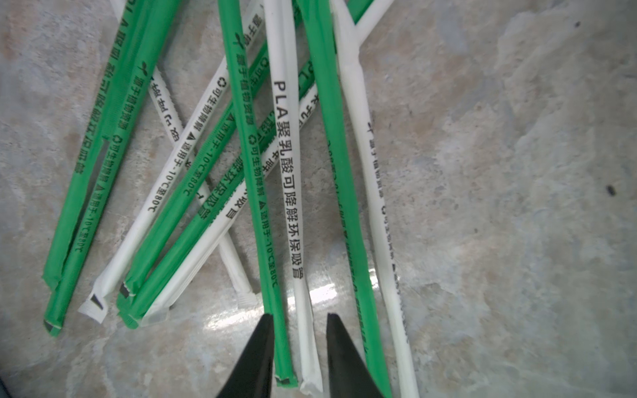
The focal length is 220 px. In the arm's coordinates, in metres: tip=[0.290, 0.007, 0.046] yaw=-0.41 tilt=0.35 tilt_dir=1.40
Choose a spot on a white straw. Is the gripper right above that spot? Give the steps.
White straw: at (352, 80)
Where the gripper would land: (312, 283)
Gap right in the picture ~ 0.018 m
Gap up in the picture ~ 0.098 m
Picture right, in the arm's axes = (cos(yaw), sin(yaw)) = (cos(-0.41), sin(-0.41)) = (0.917, -0.399)
Picture up, in the arm's axes = (-sin(yaw), cos(yaw)) = (0.399, 0.917)
Move = gap right * picture right + gap up * picture up = 0.018 * (0.917, -0.399) + 0.098 * (0.399, 0.917) = (0.056, 0.083) m
Target = tip + move = (0.290, 0.007) + (0.056, 0.083) = (0.346, 0.090) m
Length of the move = sqrt(0.056**2 + 0.083**2) = 0.100 m
Lined up (within 0.02 m)? 0.100 >= 0.02, so no
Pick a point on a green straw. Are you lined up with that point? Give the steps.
Green straw: at (323, 65)
Where the gripper would land: (312, 283)
Gap right in the picture ~ 0.005 m
Gap up in the picture ~ 0.104 m
Picture right, in the arm's axes = (cos(yaw), sin(yaw)) = (cos(-0.41), sin(-0.41)) = (0.917, -0.399)
Picture up, in the arm's axes = (-sin(yaw), cos(yaw)) = (0.399, 0.917)
Move = gap right * picture right + gap up * picture up = 0.005 * (0.917, -0.399) + 0.104 * (0.399, 0.917) = (0.046, 0.093) m
Target = tip + move = (0.290, 0.007) + (0.046, 0.093) = (0.336, 0.100) m
Length of the move = sqrt(0.046**2 + 0.093**2) = 0.104 m
Lined up (within 0.02 m)? 0.104 >= 0.02, so no
